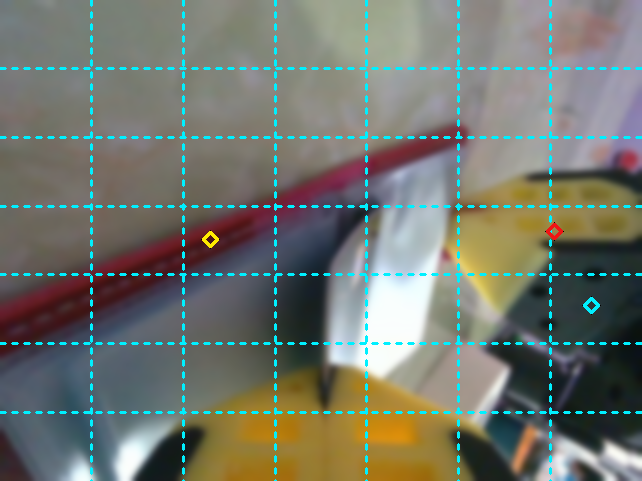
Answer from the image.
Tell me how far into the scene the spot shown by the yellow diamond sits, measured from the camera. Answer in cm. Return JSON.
{"value_cm": 7.7}
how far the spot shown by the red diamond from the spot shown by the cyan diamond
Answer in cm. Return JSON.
{"value_cm": 2.8}
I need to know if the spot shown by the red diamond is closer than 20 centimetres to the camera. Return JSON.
{"value": true}
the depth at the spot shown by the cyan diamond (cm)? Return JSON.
{"value_cm": 13.5}
